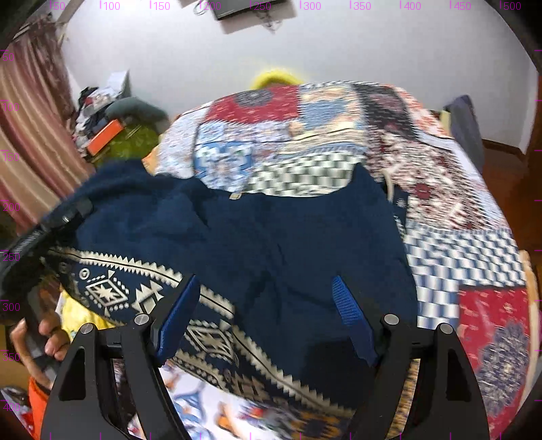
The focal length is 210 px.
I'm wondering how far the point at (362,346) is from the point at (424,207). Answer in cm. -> Best guess: 28.8 centimeters.
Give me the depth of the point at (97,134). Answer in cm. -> Around 93.4 centimeters.
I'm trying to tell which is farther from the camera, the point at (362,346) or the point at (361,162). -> The point at (361,162) lies farther out.
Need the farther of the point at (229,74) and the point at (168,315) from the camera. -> The point at (229,74) is further away.
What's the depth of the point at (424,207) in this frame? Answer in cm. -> Its depth is about 25.3 centimeters.
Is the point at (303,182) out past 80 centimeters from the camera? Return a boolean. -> false
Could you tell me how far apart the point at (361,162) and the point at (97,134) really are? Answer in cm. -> The distance is about 146.5 centimeters.
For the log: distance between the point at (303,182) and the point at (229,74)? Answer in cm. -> approx 113.7 centimeters
